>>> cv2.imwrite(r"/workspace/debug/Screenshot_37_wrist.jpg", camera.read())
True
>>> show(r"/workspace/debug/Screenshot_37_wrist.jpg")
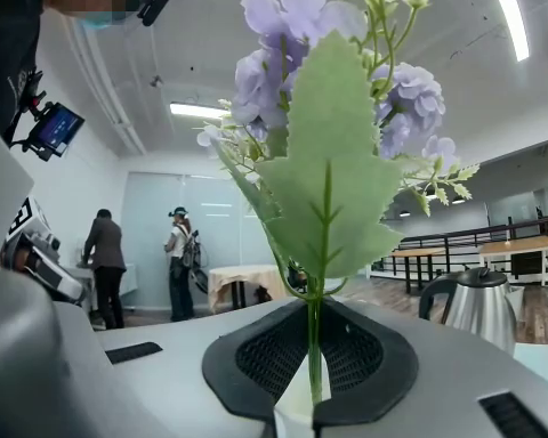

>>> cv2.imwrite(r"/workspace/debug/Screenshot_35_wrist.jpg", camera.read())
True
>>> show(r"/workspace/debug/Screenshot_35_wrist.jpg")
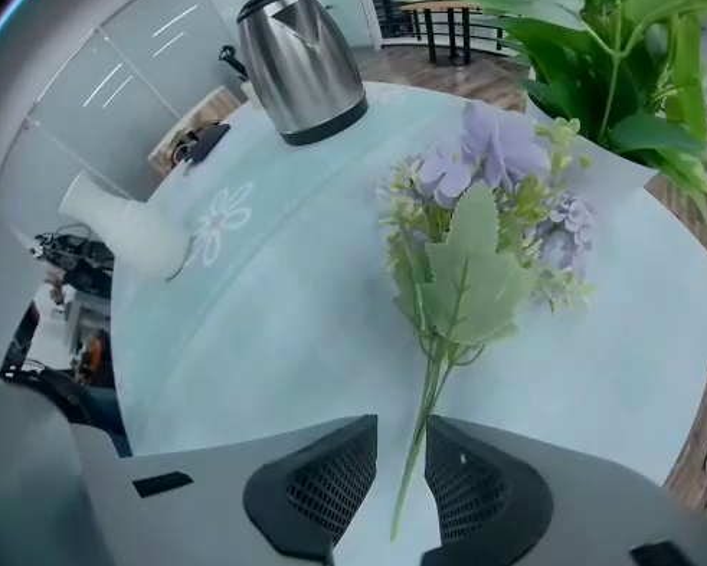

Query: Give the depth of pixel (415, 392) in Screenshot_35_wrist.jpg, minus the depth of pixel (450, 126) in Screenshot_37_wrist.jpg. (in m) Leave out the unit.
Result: -1.76
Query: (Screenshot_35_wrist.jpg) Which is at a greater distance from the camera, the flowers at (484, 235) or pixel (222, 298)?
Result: pixel (222, 298)
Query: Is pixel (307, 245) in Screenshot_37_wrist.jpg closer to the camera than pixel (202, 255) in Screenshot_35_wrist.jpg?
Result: yes
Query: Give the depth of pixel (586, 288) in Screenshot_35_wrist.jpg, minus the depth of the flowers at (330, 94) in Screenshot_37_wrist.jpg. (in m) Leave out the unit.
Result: 0.04
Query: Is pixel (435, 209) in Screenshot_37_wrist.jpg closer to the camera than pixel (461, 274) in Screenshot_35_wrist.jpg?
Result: no
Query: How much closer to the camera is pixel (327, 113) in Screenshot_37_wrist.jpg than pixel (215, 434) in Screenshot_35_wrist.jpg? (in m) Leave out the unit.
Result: 0.12
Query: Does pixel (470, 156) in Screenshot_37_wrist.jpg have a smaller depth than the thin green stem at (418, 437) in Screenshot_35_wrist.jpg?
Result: no
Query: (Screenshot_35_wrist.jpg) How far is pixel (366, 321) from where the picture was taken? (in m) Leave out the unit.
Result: 0.17
